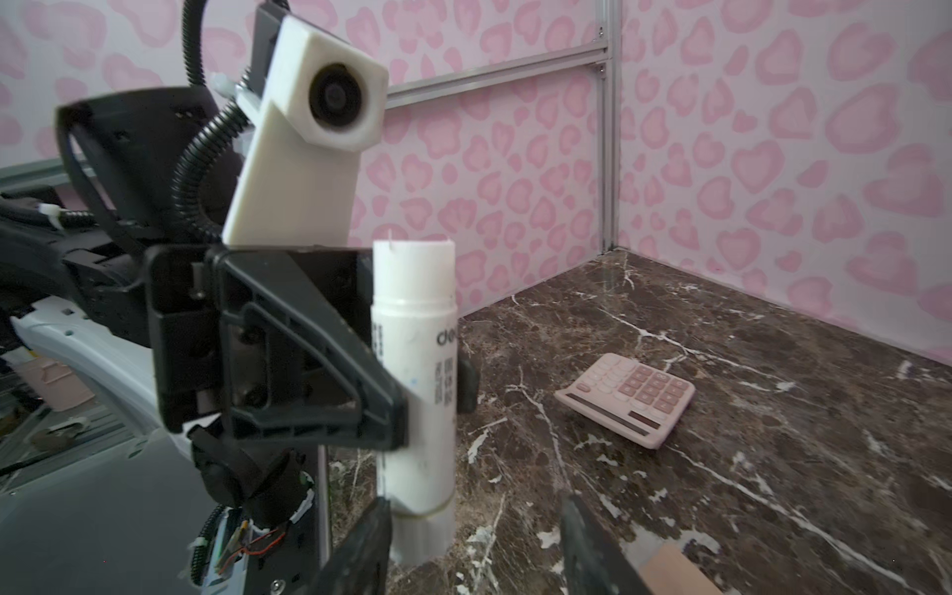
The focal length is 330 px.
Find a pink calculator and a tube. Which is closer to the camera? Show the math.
Pink calculator: pixel (626, 395), depth ≈ 41.3 cm
Tube: pixel (414, 315), depth ≈ 8.7 cm
Depths: 8.7 < 41.3
Closer to the camera: tube
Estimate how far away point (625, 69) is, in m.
0.679
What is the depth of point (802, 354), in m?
0.438
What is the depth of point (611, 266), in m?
0.737
